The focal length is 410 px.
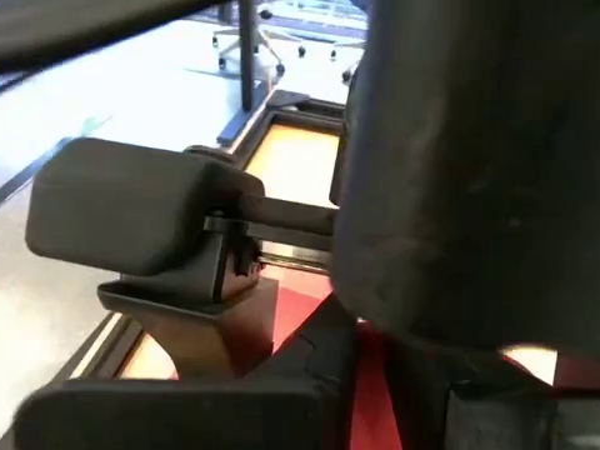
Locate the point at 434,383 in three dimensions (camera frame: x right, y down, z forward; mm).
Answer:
(22, 25, 63)

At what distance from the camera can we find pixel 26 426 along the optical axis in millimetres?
39

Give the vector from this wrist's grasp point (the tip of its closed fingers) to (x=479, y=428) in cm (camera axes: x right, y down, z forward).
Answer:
(0.5, 0.5, -6.0)

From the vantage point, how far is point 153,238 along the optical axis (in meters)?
0.079

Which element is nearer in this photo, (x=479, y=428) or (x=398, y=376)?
(x=479, y=428)

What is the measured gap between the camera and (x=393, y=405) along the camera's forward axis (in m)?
0.089

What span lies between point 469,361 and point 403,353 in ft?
0.063

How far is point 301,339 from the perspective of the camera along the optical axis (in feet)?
0.236

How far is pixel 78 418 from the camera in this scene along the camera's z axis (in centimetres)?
3.8

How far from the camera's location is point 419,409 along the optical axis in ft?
0.232

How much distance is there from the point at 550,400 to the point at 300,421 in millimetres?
23

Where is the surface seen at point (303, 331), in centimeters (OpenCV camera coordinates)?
(0.1, 2.0, 7.5)

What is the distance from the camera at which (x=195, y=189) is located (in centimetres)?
8.0

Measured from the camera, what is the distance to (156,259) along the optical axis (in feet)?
0.261

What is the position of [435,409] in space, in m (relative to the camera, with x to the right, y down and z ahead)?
(0.022, 0.030, 0.063)

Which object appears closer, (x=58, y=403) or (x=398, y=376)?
(x=58, y=403)

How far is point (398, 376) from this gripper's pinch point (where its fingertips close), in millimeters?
27

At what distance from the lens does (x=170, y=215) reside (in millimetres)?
79

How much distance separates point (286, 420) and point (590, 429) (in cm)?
2.7
